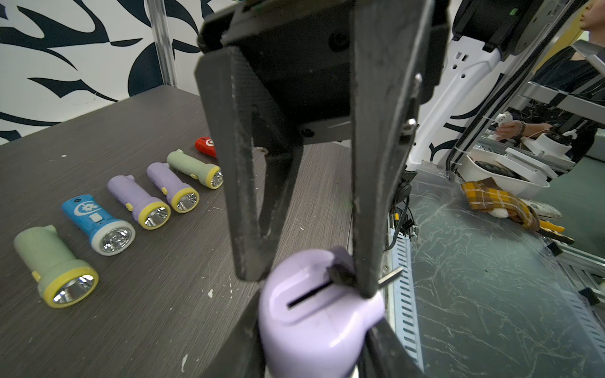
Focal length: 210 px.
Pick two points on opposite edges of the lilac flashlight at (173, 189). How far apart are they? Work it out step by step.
Real size ≈ 12.4 cm
Opposite edges: (149, 165), (193, 208)
Apparent size = sqrt((193 - 149)^2 + (208 - 165)^2) = 62 px
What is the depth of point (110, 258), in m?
0.316
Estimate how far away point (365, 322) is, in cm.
6.4
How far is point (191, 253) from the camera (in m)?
0.345
